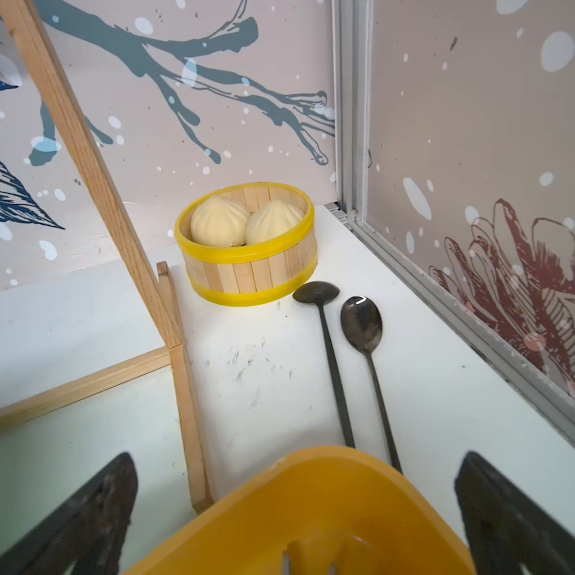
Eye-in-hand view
Q: Based on the wrist camera image, which vertical direction must the end effector shift to point directly at the yellow tray @ 329,508? Shift down.
how far in front of the tool tip is the yellow tray @ 329,508, along the approach 0.042 m along the approach axis.
In which direction and by how much should the end effector translate sideways to align with the yellow tray @ 329,508? For the yellow tray @ 329,508: 0.018 m right.
